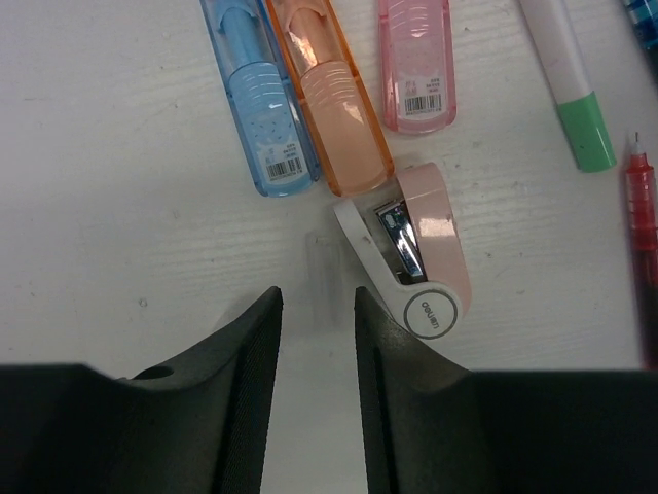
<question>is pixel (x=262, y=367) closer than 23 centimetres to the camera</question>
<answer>yes</answer>
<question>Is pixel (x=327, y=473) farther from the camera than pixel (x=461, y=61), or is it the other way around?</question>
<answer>pixel (x=327, y=473)</answer>
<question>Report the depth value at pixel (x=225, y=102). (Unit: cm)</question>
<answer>around 16.0 centimetres</answer>
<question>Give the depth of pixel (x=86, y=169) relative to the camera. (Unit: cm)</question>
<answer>around 16.9 centimetres</answer>
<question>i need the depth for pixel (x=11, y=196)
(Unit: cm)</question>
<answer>around 17.3 centimetres</answer>
